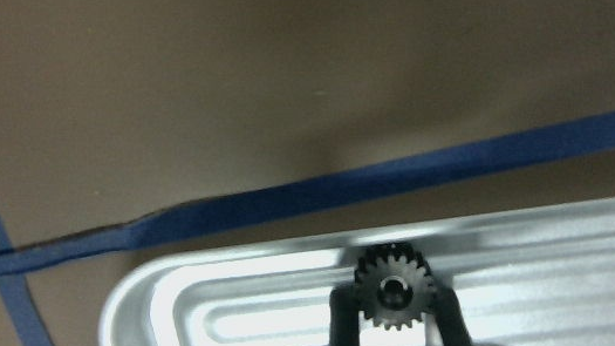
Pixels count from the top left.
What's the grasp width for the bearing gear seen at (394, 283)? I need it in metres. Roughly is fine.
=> 0.02
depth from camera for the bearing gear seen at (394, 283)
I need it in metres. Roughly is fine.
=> 0.15
